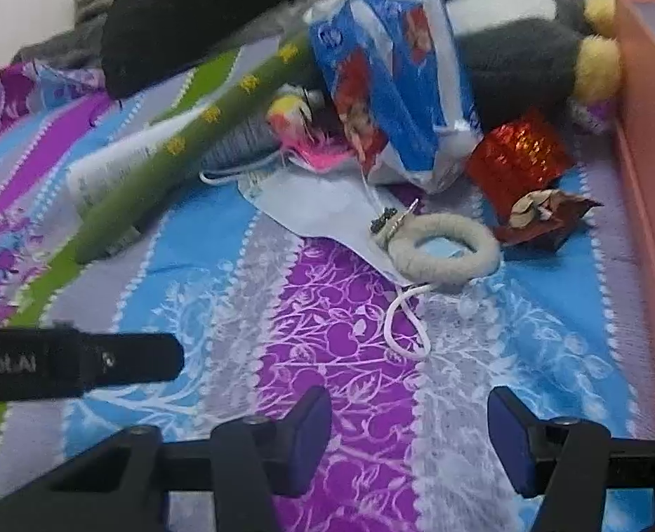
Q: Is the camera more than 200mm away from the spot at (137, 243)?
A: yep
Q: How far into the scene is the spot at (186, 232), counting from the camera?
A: 380mm
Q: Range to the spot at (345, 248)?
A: 324mm
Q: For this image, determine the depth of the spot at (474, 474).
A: 193mm
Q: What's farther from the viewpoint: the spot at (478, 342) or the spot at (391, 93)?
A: the spot at (391, 93)
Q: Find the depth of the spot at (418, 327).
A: 260mm
